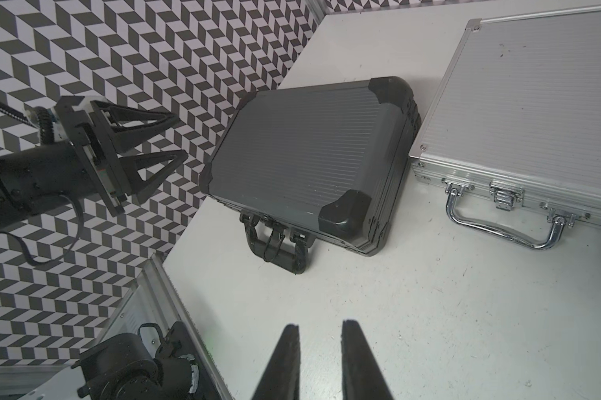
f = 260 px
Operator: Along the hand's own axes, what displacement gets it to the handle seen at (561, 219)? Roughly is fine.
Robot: You'd move 246 millimeters right, 53 millimeters down and 146 millimeters forward.
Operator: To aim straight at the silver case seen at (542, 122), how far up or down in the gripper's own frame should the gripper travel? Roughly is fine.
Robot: 22 millimeters up in the wrist view.
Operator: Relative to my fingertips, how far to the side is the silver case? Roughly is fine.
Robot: Close to 231 millimeters right.
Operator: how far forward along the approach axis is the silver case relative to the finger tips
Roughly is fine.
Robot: 186 millimeters from the fingertips.
